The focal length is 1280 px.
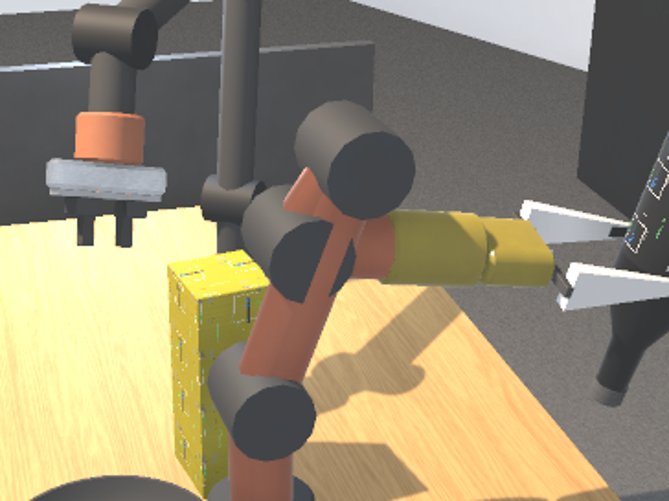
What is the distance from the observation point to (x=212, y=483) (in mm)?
1099

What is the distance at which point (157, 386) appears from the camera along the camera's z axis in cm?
127.1

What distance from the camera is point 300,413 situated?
0.983m

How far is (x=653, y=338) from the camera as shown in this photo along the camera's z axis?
3.636 feet

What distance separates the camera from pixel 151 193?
1.156 meters

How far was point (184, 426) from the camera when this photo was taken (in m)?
1.115

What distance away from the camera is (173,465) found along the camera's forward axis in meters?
1.148
